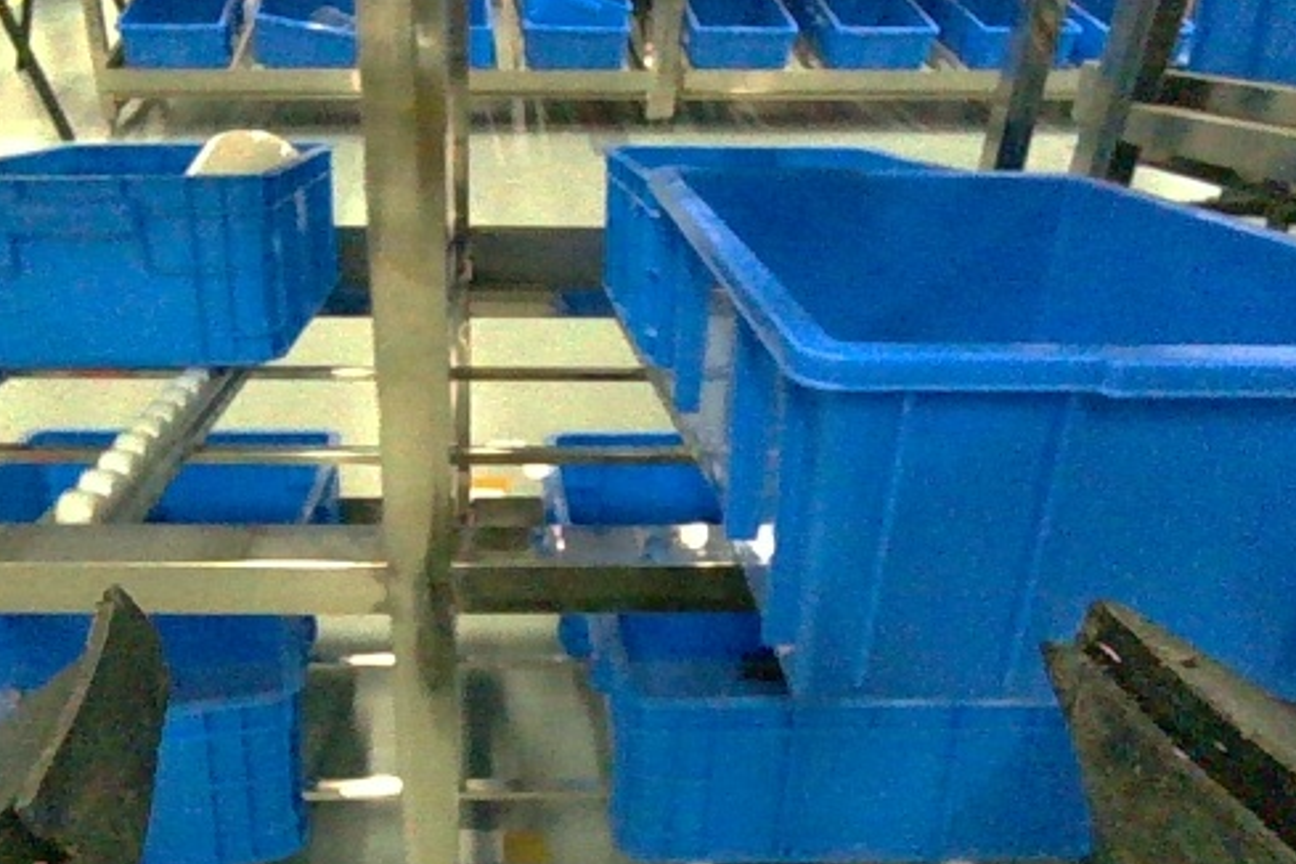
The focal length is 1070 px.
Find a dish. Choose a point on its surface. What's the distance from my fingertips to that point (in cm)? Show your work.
Where the fingertips would meet: pixel (618, 651), depth: about 10.0 cm
Dish: pixel (242, 152), depth: about 117.9 cm
Forward = object depth - fingertip depth = 117.9 - 10.0 = 107.9 cm
Right of the fingertips: about -32.1 cm
Down from the fingertips: about -30.8 cm
Straight-line distance = sqrt(forward^2 + right^2 + down^2) = sqrt(107.9^2 + (-32.1)^2 + (-30.8)^2) = 116.7 cm
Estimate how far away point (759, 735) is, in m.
0.882
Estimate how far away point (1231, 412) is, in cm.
42.3
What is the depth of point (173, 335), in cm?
91.9
